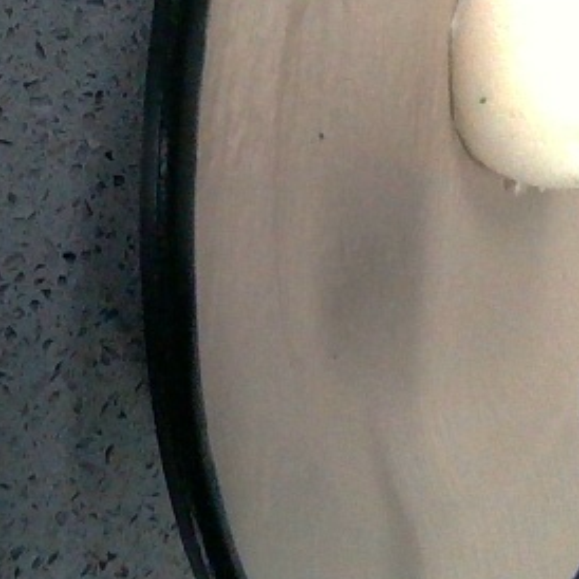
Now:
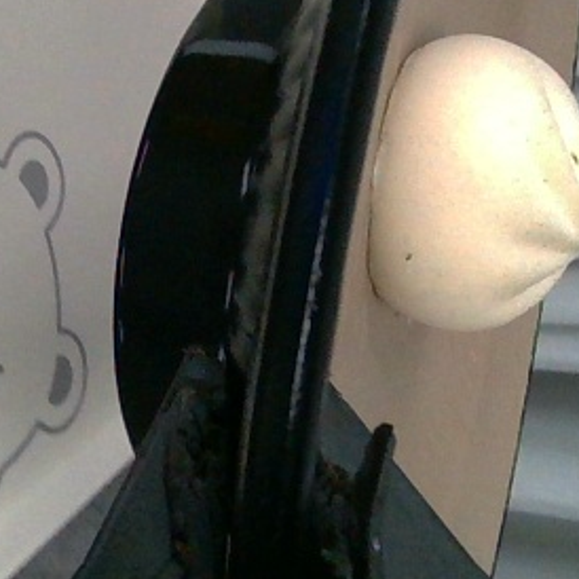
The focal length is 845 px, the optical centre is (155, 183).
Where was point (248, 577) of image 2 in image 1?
on the gripper
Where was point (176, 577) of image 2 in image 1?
on the gripper
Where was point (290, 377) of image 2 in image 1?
on the gripper
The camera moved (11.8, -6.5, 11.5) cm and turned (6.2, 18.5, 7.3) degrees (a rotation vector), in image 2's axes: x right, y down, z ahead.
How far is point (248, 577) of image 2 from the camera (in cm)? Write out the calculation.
Match in image 1: it moves with the camera, so can't triangulate
Estimated depth ≈ 6.7 cm
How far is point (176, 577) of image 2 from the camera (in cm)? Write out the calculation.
Match in image 1: it moves with the camera, so can't triangulate
Estimated depth ≈ 6.2 cm
